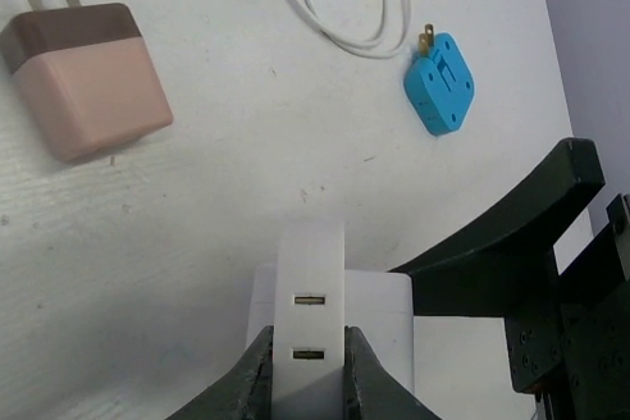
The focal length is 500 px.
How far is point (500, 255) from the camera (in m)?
0.191
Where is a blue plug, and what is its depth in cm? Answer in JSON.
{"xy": [439, 83], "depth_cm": 34.9}
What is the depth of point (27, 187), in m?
0.171
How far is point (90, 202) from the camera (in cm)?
18.5
